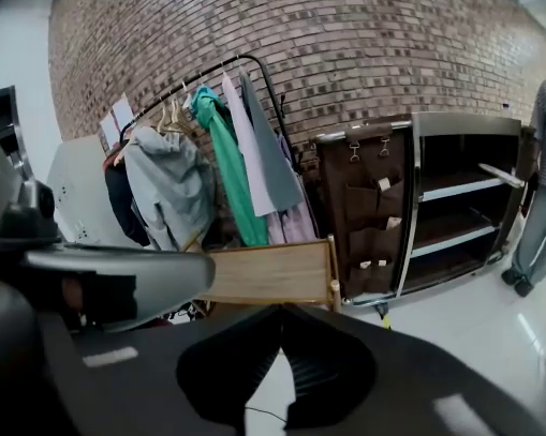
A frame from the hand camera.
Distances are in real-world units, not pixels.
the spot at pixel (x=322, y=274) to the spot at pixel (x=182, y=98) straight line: 123.0 centimetres
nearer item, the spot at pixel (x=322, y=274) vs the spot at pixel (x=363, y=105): The spot at pixel (x=322, y=274)
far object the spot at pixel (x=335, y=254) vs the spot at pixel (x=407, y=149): The spot at pixel (x=335, y=254)
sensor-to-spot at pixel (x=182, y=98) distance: 81.7 centimetres
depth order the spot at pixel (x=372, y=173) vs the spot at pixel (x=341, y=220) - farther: The spot at pixel (x=341, y=220)
